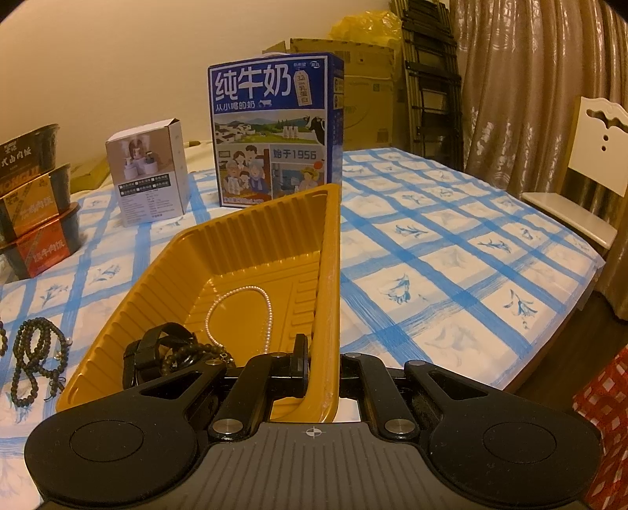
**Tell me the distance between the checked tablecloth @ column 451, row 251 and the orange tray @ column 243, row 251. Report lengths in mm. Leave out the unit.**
294

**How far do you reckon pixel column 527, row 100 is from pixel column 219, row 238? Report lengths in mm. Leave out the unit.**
1633

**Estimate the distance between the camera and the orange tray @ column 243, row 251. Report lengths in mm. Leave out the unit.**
340

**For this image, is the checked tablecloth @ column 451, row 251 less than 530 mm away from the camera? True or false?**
True.

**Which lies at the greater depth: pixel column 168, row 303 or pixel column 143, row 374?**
pixel column 168, row 303

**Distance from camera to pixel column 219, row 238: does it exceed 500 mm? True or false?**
False.

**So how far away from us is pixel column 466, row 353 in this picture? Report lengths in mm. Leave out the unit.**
247

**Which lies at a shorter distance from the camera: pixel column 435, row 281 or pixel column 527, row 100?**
pixel column 435, row 281

